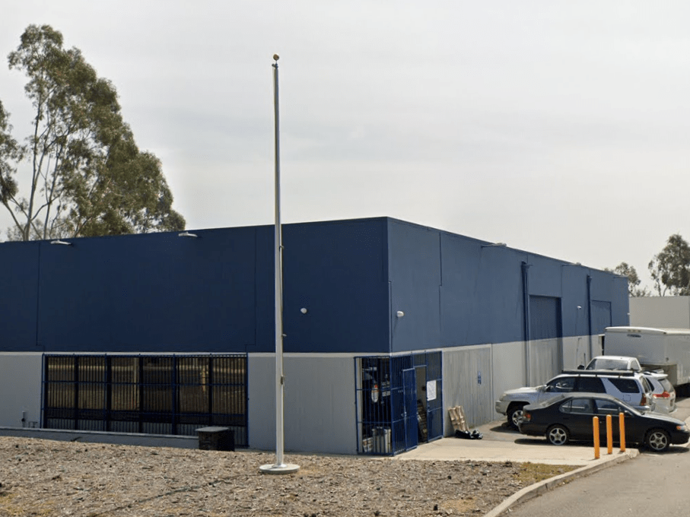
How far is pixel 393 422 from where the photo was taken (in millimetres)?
22481

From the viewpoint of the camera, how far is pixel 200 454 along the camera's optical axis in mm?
20276

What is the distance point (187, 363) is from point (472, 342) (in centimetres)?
926

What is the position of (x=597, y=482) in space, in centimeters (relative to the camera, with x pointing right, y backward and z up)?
(493, -1714, -437)

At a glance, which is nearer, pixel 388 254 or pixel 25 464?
pixel 25 464

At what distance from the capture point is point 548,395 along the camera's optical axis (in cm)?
2673

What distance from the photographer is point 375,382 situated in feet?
75.3

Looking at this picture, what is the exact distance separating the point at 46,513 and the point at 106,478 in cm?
258

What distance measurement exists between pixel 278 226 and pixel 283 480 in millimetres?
5189

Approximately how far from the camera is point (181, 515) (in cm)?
1377

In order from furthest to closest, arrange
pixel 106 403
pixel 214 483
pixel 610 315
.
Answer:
1. pixel 610 315
2. pixel 106 403
3. pixel 214 483

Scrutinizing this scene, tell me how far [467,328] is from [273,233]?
25.2 feet

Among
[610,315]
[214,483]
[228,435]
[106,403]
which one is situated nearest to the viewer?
[214,483]

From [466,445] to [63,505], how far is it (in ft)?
40.6

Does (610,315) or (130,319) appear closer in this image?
(130,319)

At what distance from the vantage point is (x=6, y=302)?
29.0m

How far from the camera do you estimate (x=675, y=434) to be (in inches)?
893

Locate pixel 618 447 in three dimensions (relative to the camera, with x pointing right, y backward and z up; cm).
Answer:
(708, -2278, -490)

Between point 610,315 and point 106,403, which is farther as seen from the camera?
point 610,315

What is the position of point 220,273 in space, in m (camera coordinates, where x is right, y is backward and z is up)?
(-3.61, -25.43, -0.43)

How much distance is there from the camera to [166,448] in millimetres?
21076

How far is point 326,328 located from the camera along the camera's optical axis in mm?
23642

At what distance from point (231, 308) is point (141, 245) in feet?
12.8
